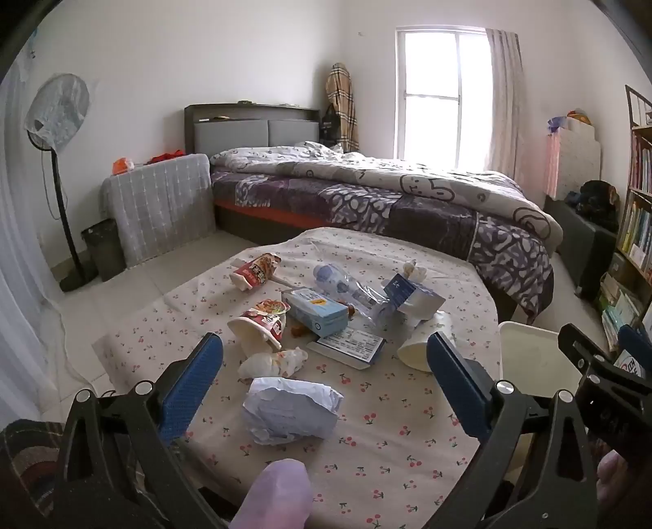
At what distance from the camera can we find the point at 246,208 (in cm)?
123.1

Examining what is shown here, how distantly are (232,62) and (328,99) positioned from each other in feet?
4.031

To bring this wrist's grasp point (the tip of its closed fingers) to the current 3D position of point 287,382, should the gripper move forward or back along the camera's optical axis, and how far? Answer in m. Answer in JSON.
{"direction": "forward", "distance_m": 0.105}

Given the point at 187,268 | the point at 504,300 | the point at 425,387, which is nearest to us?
the point at 425,387

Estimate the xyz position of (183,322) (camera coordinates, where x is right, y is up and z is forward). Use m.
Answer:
(-0.250, -0.098, 0.385)

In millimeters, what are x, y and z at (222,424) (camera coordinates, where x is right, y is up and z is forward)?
(-121, -185, 234)

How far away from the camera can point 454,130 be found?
2.155 metres

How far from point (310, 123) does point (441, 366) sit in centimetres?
270.7

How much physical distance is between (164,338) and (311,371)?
0.833 feet

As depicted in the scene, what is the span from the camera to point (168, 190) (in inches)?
45.37

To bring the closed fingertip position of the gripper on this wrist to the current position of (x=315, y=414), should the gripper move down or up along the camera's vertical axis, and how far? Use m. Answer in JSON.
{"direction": "down", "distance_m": 0.106}

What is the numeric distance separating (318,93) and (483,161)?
1.931 m

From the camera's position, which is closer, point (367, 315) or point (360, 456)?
point (360, 456)

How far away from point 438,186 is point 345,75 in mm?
2511

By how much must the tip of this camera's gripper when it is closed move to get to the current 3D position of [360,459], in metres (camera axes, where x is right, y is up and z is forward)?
(0.036, -0.167, 0.074)

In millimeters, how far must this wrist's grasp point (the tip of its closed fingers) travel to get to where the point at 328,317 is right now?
208

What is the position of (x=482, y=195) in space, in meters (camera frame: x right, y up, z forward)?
(0.514, 0.234, 0.687)

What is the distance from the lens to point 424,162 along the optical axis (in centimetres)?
253.8

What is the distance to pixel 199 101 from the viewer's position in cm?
144.7

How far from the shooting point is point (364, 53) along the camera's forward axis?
2.206 metres

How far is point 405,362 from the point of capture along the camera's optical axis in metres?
0.322

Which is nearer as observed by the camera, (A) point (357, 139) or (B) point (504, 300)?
(B) point (504, 300)

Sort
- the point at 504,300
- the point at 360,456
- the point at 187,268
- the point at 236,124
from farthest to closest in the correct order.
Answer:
the point at 236,124
the point at 187,268
the point at 504,300
the point at 360,456

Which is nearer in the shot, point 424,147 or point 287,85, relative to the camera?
point 287,85

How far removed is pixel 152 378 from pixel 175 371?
0.997 feet

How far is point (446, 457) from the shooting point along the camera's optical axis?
0.191m

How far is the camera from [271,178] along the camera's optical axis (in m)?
1.205
